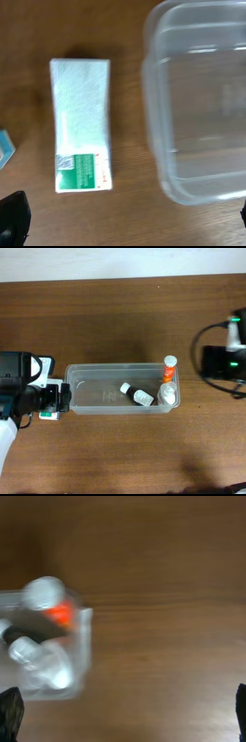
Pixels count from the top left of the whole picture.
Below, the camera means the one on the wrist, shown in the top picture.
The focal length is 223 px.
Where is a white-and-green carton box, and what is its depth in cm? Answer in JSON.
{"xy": [81, 123], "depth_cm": 19.8}
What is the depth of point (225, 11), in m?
0.239
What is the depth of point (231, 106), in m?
0.251
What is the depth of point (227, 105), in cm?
25.1
